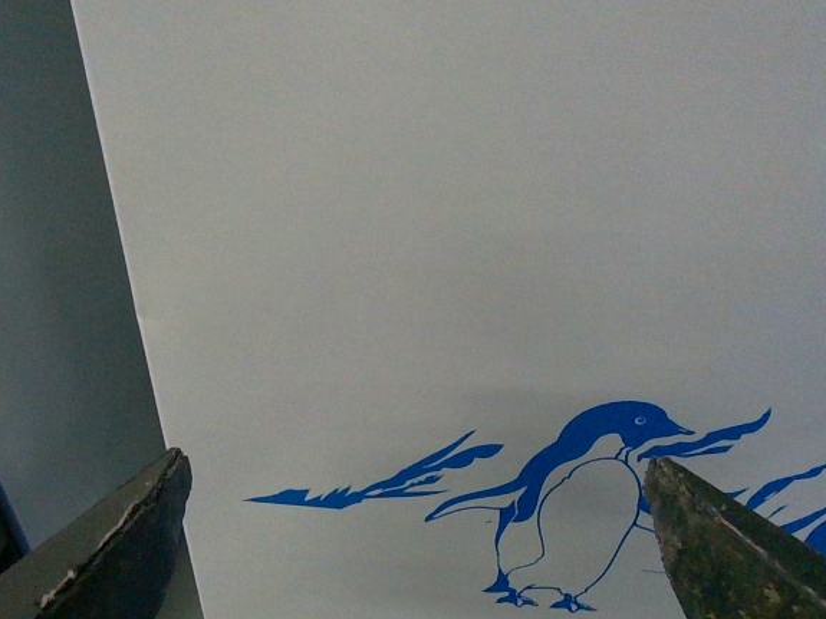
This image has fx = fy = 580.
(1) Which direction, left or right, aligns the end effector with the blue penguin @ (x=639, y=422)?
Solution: The answer is right.
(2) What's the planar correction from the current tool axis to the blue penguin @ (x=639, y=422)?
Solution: The gripper should go 9.8 centimeters to the right and 6.5 centimeters down.
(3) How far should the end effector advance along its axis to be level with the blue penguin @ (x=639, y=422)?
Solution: The blue penguin @ (x=639, y=422) is 10.1 centimeters ahead.
